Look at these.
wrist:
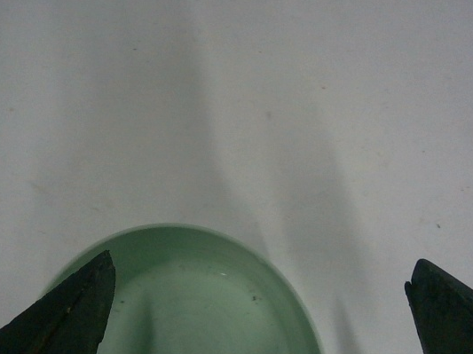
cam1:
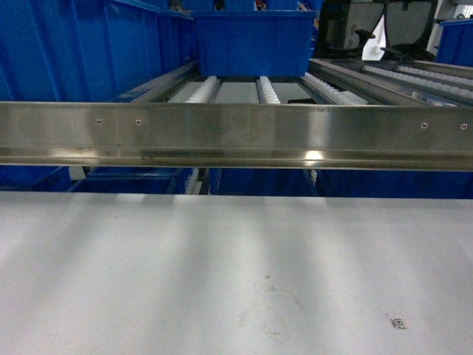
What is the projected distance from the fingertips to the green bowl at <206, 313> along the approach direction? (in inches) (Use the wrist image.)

1.8 inches

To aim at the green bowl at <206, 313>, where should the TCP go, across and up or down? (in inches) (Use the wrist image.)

Left by 0.9 inches; down by 2.9 inches

